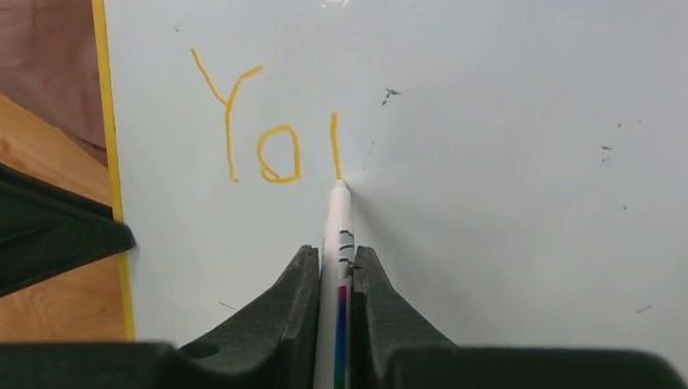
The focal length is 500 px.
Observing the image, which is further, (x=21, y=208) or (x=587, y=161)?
(x=21, y=208)

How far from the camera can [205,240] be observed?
233mm

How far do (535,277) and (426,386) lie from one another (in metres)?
0.153

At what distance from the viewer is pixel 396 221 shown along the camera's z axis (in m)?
0.188

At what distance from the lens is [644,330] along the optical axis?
16.3cm

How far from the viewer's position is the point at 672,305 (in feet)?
0.517

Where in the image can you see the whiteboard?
(569, 268)

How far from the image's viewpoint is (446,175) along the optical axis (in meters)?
0.174

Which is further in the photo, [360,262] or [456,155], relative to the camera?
[456,155]

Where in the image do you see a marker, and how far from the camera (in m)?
[339, 215], 0.164 m

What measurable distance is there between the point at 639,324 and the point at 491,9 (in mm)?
115

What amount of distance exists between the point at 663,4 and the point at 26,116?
1.815 feet

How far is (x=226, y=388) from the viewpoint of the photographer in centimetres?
4.6

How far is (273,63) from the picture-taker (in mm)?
186

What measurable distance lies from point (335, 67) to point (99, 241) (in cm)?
15.4

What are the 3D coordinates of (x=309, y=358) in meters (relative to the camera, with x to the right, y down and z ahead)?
(-0.007, 0.035, 0.106)

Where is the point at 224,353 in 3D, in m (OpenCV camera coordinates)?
(-0.017, 0.023, 0.072)

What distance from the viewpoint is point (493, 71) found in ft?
0.512

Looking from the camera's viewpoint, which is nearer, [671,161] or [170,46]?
[671,161]
